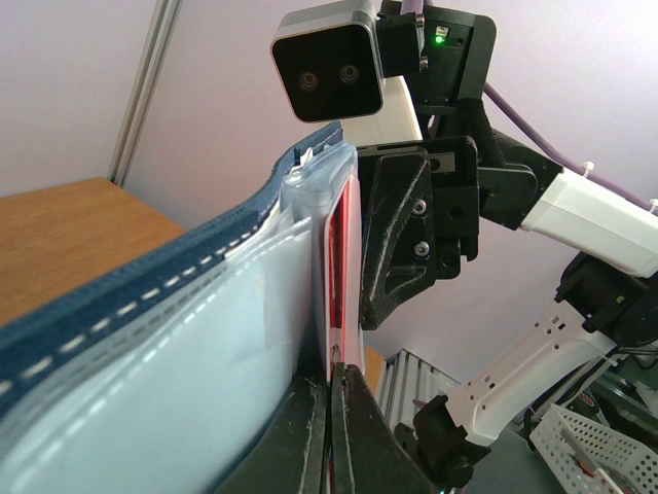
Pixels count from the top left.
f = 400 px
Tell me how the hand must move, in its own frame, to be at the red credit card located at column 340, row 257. Right 0.3 cm, then up 2.1 cm, then forward 2.6 cm
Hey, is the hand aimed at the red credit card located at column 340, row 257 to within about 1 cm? No
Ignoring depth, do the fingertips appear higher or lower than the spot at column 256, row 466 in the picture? Higher
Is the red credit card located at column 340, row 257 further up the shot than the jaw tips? Yes
